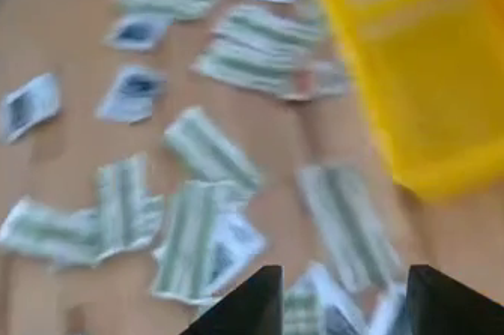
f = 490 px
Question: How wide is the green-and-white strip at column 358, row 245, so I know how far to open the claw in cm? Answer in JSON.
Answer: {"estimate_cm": 3.3}

